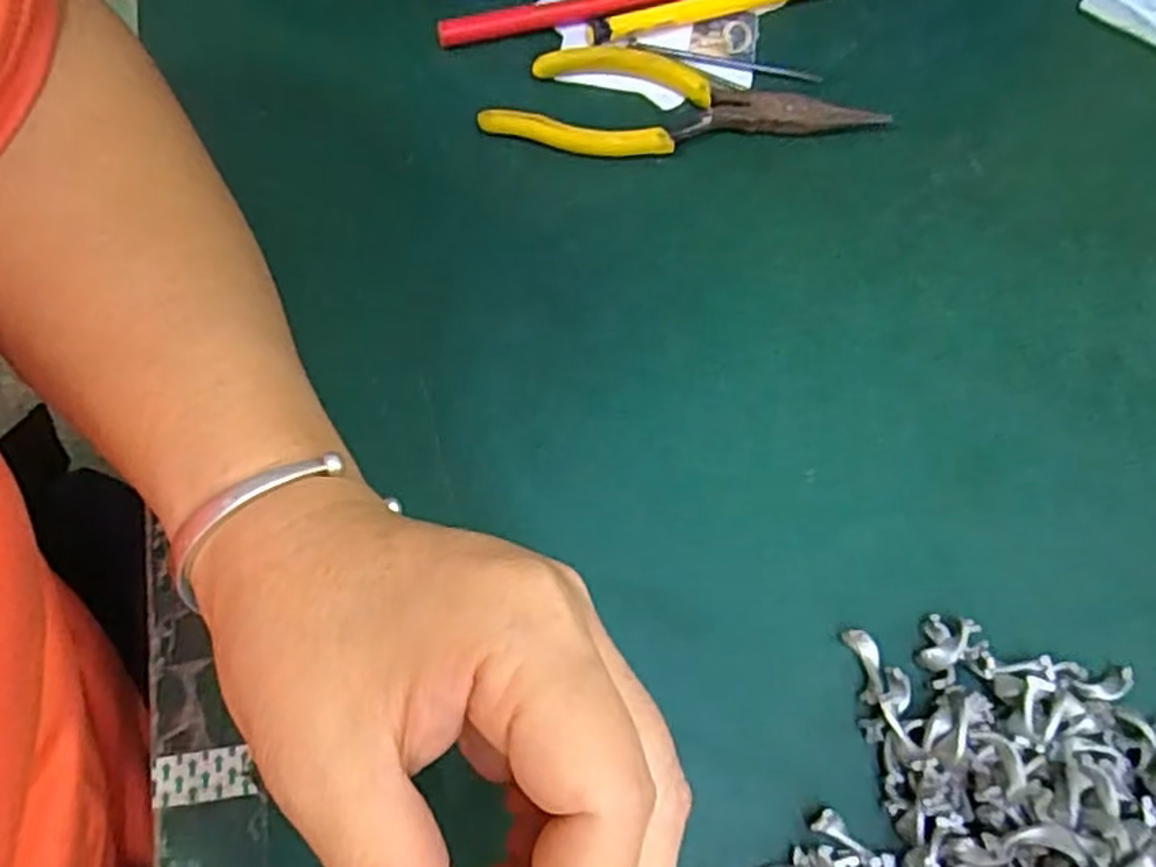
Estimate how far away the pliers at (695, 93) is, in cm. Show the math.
Edge pixels: (476, 116), (891, 116)
True size parallel to the image plane ≈ 15.4 cm
Size in pixels = 891 - 476 = 415 px
Focal length ≈ 830 px
Distance from the camera = focal length * true size / size in pixels = 830 * 15.4 / 415 = 30.8 cm
